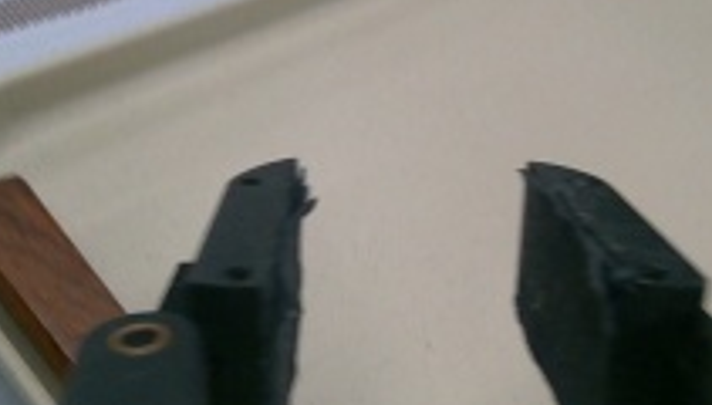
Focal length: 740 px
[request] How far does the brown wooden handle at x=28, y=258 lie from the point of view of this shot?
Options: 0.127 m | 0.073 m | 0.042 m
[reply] 0.127 m
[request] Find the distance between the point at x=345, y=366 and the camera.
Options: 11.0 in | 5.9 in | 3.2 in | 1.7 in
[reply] 5.9 in
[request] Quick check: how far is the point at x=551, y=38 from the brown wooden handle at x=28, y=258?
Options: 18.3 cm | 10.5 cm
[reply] 18.3 cm
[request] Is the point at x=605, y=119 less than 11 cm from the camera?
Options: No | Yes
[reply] No
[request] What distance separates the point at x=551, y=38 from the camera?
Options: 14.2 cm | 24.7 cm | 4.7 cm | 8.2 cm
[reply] 24.7 cm
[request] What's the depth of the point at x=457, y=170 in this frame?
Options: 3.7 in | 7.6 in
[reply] 7.6 in
